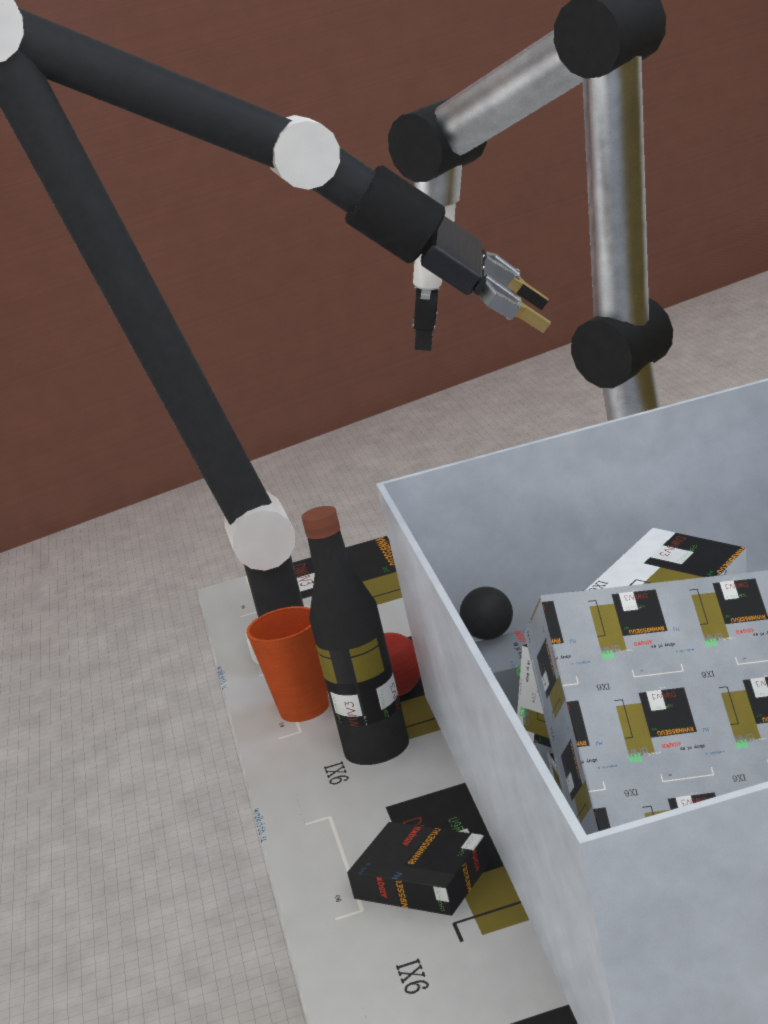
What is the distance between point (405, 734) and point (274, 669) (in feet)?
0.475

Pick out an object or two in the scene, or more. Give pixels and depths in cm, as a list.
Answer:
- bottle (352, 648): 128.2 cm
- cup (290, 662): 139.2 cm

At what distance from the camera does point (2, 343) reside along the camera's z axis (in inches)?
166.84

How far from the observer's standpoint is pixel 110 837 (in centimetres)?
280.8

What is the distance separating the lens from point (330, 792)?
1296 millimetres

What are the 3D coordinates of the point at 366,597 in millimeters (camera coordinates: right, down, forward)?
(-15, 73, 1286)

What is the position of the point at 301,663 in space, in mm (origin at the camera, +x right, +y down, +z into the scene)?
(-77, 141, 1396)

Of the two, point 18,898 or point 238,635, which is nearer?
point 238,635

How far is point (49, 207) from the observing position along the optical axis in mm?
4206

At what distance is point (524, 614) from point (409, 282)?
3470 mm

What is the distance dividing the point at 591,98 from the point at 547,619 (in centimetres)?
73.9

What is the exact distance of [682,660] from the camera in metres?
0.996

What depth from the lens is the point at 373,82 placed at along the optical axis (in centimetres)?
455.2

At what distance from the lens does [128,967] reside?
7.973 ft

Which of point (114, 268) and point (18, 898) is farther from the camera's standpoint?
point (18, 898)

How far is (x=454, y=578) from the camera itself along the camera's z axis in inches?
54.10

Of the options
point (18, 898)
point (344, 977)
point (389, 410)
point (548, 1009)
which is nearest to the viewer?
point (548, 1009)

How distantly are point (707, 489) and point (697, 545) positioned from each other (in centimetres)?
8.5
